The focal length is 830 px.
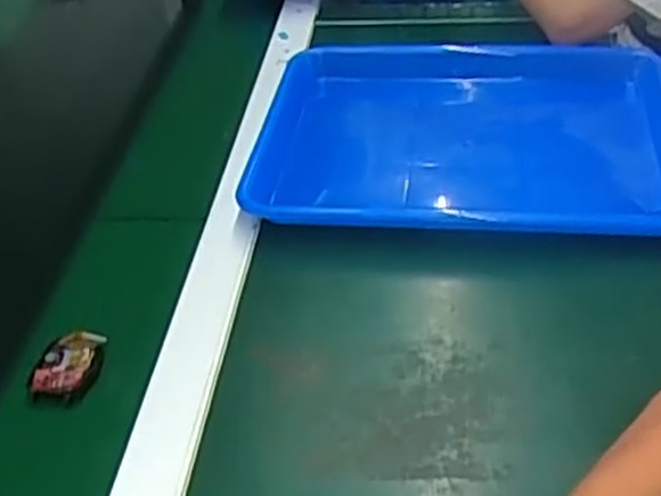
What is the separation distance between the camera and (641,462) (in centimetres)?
37.3

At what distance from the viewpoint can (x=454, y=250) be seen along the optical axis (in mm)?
602

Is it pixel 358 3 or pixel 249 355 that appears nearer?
pixel 249 355

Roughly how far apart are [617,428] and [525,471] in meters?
0.060

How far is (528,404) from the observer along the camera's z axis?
1.554ft

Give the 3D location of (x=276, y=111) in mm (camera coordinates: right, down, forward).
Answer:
(-46, -116, 708)

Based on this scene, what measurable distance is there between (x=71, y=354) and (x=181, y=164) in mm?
831

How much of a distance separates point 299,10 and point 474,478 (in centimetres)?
59.6

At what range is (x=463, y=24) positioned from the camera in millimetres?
852

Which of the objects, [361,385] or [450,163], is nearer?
[361,385]

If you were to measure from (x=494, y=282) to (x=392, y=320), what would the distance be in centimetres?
8.3

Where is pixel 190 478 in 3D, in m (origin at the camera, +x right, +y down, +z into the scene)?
(-0.075, 0.124, 0.455)

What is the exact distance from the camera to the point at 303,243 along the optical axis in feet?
2.021

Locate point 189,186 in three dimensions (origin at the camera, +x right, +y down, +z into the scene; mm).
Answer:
(-220, -97, 1317)

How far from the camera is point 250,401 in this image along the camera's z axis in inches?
19.31

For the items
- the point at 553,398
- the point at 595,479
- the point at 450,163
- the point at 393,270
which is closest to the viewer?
the point at 595,479

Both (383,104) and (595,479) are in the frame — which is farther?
(383,104)

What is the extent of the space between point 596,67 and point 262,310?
38.4 cm

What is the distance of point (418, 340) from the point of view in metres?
0.521

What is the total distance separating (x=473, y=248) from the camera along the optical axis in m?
0.601

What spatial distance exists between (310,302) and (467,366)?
0.389ft

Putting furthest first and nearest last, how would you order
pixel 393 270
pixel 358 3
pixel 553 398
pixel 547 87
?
pixel 358 3
pixel 547 87
pixel 393 270
pixel 553 398

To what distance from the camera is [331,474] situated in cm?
44.6
